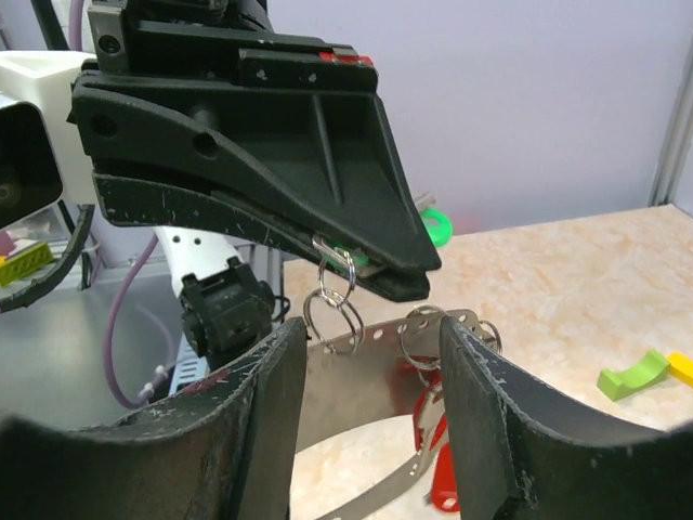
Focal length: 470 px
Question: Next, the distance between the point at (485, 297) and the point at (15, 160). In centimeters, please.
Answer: 56.9

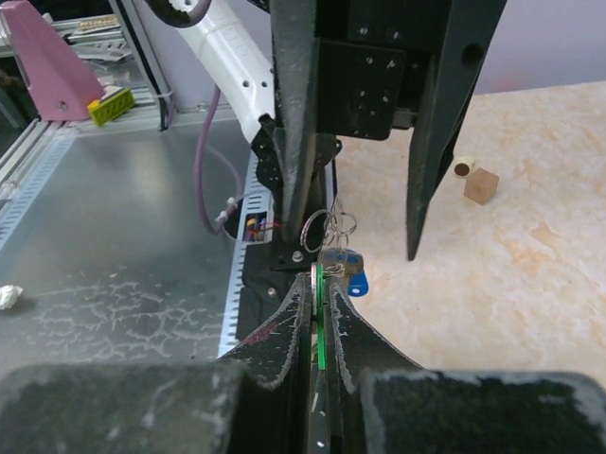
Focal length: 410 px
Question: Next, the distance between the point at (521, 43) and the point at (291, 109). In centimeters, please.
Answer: 69.0

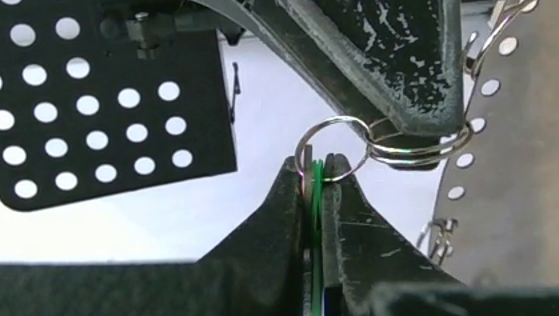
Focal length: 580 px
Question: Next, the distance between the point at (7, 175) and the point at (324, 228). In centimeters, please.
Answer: 62.7

